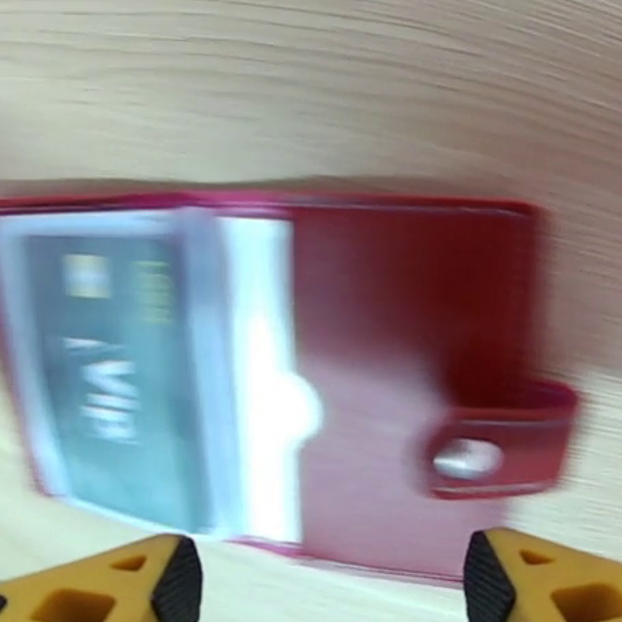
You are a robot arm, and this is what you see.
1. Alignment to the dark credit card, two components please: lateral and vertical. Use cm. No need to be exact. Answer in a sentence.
Correction is 6 centimetres left and 0 centimetres up.
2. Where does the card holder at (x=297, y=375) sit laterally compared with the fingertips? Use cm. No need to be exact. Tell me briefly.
Maybe 1 centimetre left.
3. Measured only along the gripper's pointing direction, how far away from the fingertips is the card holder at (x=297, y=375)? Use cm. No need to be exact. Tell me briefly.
Close to 6 centimetres.
